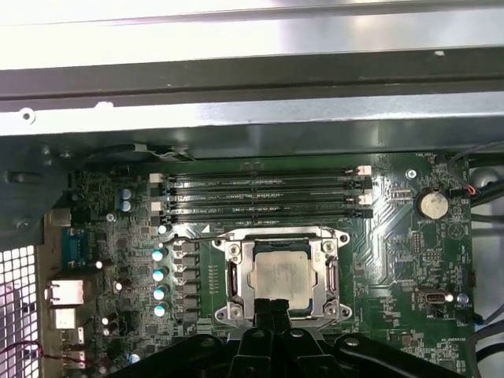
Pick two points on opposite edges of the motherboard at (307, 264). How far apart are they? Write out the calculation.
Actual size ≈ 30.3 cm
Edge pixels: (62, 264), (471, 264)
Size in the image = 471 - 62 = 409 px
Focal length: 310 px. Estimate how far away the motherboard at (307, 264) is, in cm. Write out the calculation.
Distance = focal length * actual size / size in the image = 310 * 30.3 / 409 = 23.0 cm
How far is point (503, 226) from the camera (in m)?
0.245
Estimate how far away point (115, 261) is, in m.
0.238
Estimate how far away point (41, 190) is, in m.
0.173
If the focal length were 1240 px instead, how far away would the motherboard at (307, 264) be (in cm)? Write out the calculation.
Distance = focal length * actual size / size in the image = 1240 * 30.3 / 409 = 91.9 cm
